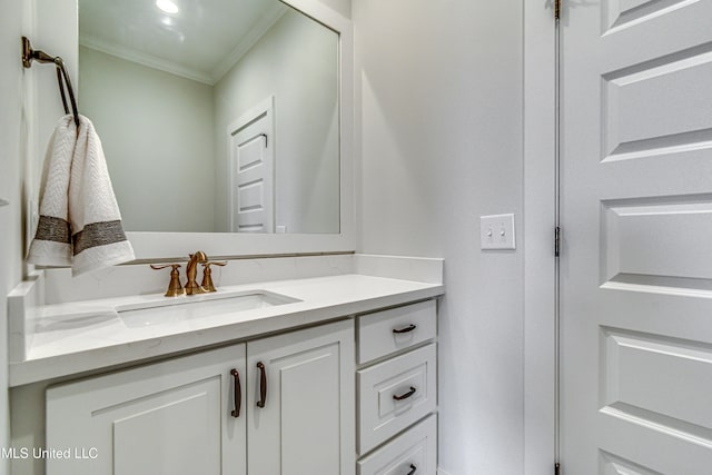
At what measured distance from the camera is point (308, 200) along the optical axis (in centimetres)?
152

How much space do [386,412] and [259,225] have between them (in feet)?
2.70

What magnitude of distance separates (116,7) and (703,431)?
77.7 inches

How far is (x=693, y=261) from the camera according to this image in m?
0.78

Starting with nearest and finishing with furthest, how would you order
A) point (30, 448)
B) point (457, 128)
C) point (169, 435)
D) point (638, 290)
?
point (30, 448)
point (169, 435)
point (638, 290)
point (457, 128)

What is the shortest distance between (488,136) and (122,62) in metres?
1.21

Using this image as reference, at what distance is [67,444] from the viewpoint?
0.55 m

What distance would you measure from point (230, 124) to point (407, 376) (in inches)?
44.3

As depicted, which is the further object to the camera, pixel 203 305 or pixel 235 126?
pixel 235 126

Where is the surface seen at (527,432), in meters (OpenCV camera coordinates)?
(0.53, 0.60, 1.03)

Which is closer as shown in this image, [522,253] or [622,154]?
[622,154]

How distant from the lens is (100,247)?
0.69 meters

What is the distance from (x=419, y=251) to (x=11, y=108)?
1.18m

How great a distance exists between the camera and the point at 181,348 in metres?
0.65

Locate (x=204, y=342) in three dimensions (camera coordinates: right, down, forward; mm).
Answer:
(-310, 213, 677)

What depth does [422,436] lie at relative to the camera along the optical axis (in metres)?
1.18

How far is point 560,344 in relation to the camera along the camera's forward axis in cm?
98

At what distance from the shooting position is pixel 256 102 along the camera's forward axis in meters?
1.35

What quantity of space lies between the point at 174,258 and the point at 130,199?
226 millimetres

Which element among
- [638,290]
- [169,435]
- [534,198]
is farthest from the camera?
[534,198]

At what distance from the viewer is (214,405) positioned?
0.70 metres

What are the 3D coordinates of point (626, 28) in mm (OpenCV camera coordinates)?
(702, -542, 860)

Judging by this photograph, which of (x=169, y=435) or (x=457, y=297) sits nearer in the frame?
(x=169, y=435)
